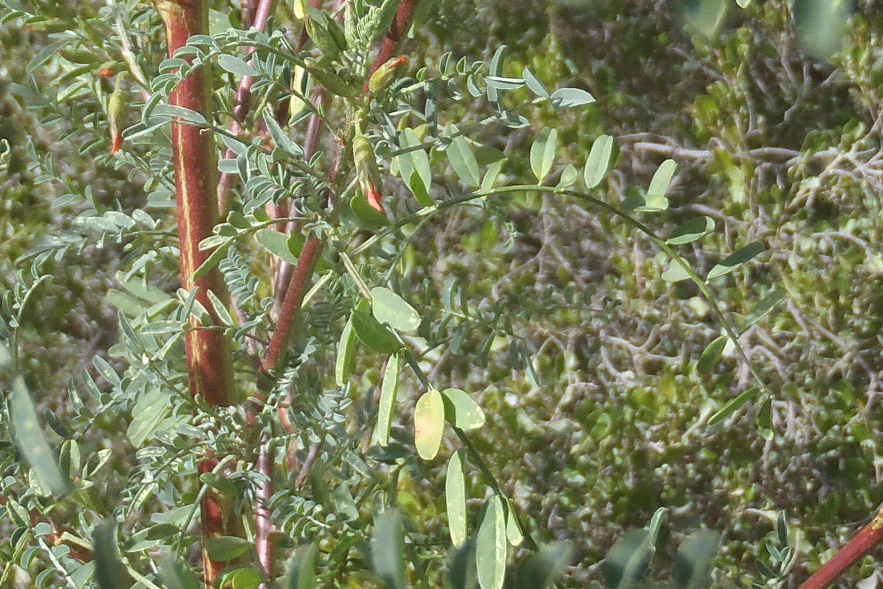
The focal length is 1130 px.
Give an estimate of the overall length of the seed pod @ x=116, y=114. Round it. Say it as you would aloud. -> Two centimetres
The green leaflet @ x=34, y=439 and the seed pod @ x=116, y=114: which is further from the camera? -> The seed pod
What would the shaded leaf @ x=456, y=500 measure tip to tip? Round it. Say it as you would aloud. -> Two centimetres
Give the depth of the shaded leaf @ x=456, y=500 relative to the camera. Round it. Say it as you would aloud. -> Twenty-two centimetres
